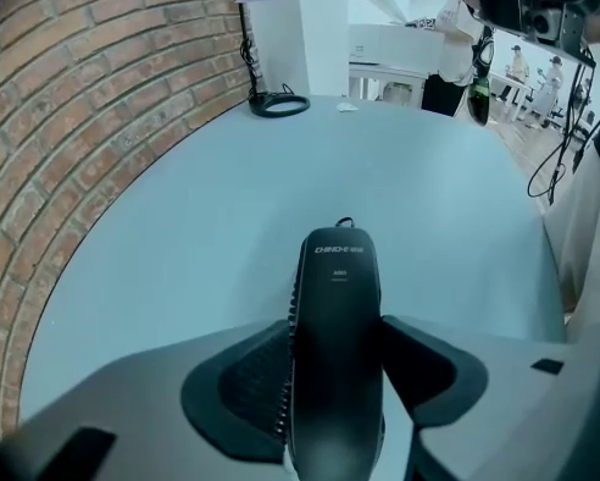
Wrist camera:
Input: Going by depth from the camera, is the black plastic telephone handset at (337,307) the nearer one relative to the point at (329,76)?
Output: yes
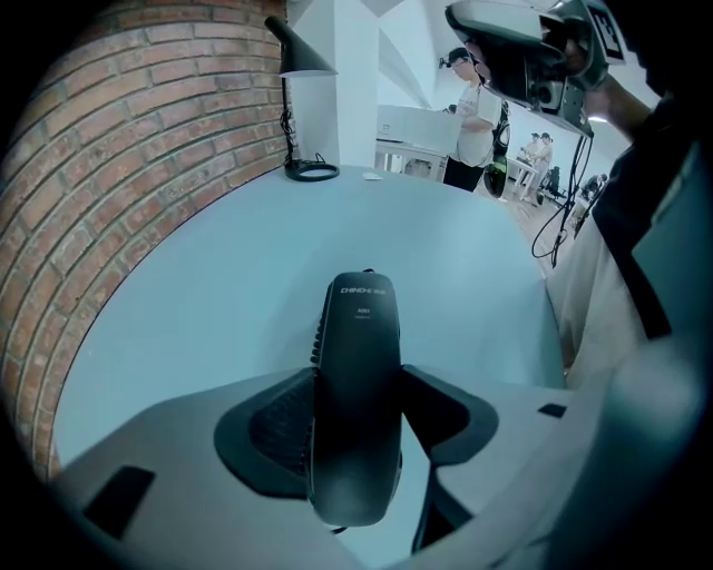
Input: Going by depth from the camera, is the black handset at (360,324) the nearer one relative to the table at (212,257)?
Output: yes
